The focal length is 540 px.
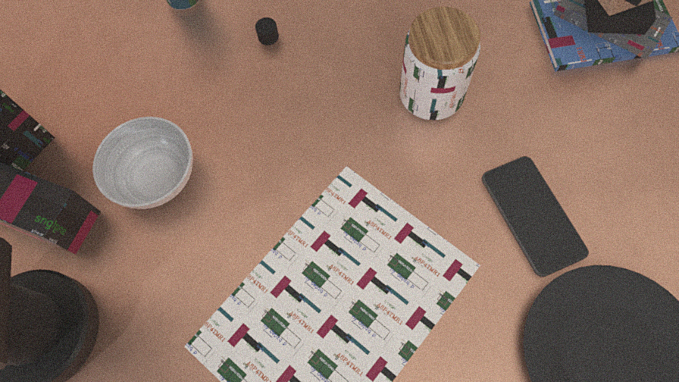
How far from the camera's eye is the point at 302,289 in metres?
0.646

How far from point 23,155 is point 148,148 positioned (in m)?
0.162

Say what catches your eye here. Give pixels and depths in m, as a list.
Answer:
- jar [439,62]: 0.608 m
- cap [267,31]: 0.761 m
- phone [534,216]: 0.661 m

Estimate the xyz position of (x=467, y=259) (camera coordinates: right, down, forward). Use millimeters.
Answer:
(155, 83, 652)

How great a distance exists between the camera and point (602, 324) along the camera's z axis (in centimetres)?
61.4

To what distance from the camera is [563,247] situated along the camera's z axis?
64.5 centimetres

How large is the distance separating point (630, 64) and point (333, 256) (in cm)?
49.4

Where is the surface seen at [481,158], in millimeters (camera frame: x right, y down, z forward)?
(186, -42, 702)

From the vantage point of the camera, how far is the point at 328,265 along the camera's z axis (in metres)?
0.656

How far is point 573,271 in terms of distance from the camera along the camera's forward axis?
625 mm

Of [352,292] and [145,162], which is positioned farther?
[145,162]

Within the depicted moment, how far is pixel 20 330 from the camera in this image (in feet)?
1.762

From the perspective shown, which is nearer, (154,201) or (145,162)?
(154,201)

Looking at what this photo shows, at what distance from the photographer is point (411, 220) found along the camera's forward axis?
0.673m

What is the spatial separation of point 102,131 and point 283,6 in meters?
0.319

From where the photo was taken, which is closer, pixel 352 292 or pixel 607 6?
pixel 352 292

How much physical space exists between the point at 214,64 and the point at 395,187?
320 millimetres

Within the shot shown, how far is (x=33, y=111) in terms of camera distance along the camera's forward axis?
75.5 cm
